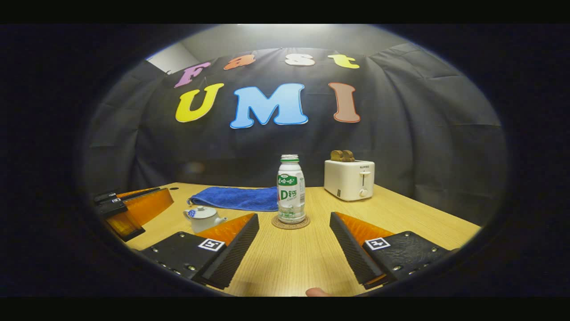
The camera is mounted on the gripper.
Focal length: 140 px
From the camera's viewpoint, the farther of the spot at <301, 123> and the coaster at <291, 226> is the spot at <301, 123>.
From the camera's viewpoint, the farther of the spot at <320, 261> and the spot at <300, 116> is the spot at <300, 116>.
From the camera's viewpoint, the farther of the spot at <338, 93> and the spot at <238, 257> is the spot at <338, 93>.
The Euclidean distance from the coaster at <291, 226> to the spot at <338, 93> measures 27 inches.
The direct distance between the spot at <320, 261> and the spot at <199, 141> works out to 31 inches.
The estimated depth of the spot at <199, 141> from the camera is 24 inches.
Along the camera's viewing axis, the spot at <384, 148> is 22 inches out.
